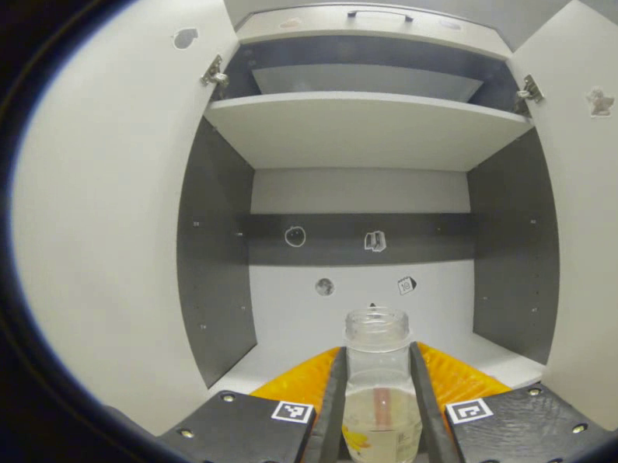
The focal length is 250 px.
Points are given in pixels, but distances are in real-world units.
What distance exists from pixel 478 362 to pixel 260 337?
0.445m

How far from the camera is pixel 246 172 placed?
1.644 ft

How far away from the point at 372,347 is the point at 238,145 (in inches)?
16.69

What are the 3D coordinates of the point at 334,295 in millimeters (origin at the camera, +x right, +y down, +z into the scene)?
(47, 147, 488)

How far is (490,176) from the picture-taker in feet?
1.252

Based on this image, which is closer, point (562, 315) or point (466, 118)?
point (562, 315)

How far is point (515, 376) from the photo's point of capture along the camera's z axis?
216 millimetres

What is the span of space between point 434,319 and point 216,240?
47.0 centimetres

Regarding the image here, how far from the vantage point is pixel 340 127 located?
355 millimetres

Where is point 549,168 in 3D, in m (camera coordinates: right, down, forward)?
(0.325, -0.100, 0.211)

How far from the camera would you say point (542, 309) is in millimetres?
228

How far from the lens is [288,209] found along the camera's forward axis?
0.516 m

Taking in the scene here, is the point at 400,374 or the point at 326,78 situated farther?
the point at 326,78

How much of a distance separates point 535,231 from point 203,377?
53.7 centimetres

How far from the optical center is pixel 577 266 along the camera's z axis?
166mm

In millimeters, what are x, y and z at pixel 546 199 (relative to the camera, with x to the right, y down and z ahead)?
(329, -50, 227)

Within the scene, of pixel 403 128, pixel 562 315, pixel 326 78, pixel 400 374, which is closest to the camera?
pixel 400 374

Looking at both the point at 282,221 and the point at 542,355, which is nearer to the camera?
the point at 542,355

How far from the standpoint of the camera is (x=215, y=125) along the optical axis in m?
0.344

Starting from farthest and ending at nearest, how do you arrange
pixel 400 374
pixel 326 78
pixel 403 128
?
1. pixel 326 78
2. pixel 403 128
3. pixel 400 374

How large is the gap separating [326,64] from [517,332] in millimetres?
660

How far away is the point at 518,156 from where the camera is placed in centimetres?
28.7

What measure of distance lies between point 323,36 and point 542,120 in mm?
384
